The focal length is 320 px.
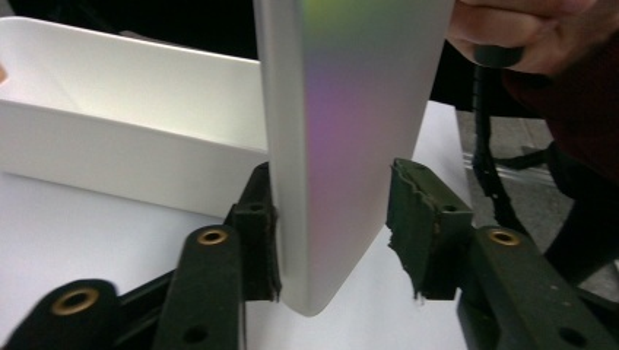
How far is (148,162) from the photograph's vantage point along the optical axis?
0.705 feet

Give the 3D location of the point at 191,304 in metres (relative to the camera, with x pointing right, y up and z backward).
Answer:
(-0.019, -0.021, -0.051)

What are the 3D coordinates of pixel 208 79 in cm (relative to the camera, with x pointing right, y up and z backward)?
(-8.6, 8.2, -26.9)

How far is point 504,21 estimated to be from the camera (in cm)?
15.1

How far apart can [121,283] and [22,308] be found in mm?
57

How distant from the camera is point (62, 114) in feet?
0.63

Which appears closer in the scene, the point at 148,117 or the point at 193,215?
the point at 193,215

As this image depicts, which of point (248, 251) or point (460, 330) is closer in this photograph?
point (248, 251)

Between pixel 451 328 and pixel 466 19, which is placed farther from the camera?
pixel 451 328

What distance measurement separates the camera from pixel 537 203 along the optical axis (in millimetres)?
1305

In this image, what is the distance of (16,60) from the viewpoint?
26.9 centimetres

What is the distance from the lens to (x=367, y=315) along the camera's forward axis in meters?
0.23

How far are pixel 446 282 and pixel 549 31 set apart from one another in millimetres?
161

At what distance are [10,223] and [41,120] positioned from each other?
0.325 ft

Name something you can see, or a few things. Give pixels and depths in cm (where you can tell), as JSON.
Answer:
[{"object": "white rectangular bin", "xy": [132, 124], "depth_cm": 18.8}, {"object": "case", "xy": [351, 131]}]

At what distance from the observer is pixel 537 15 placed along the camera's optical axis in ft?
0.50

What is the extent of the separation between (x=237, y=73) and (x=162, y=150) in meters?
0.10

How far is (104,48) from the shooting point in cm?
25.9
